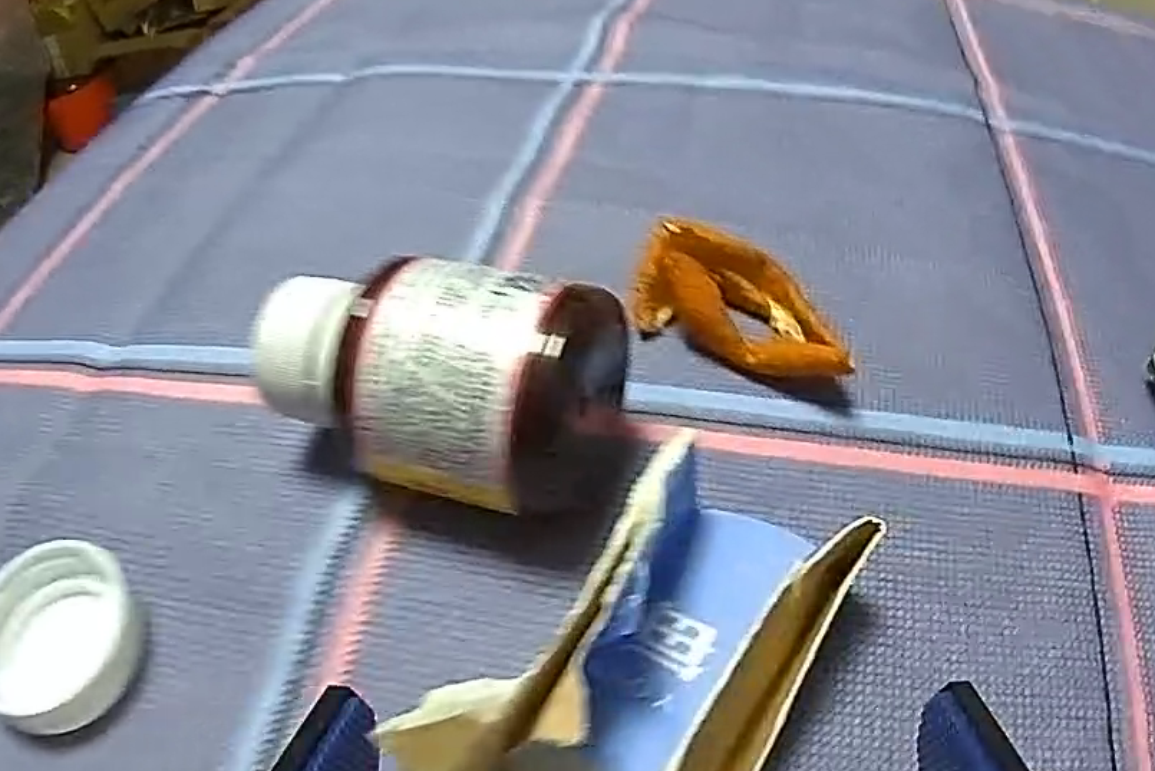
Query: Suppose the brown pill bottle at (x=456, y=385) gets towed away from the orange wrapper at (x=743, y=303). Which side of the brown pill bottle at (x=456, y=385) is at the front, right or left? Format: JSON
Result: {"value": "left"}
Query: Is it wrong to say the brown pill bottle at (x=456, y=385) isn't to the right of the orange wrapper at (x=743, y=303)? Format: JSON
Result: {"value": "no"}
